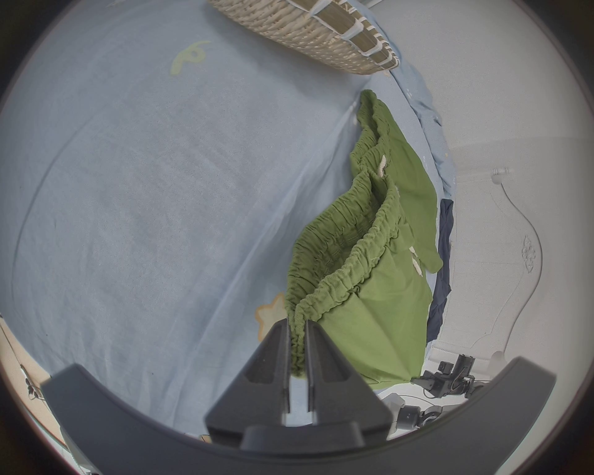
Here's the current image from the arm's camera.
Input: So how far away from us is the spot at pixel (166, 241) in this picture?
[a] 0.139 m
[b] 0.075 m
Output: [b] 0.075 m
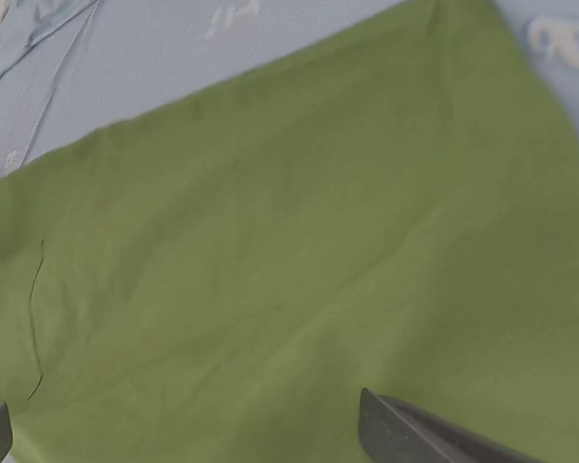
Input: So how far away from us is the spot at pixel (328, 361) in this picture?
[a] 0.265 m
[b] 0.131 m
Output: [b] 0.131 m
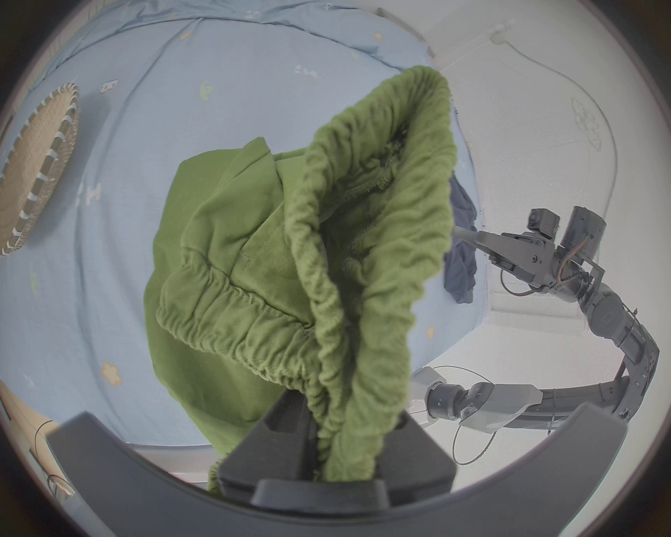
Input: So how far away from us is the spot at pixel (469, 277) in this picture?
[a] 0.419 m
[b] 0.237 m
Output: [a] 0.419 m
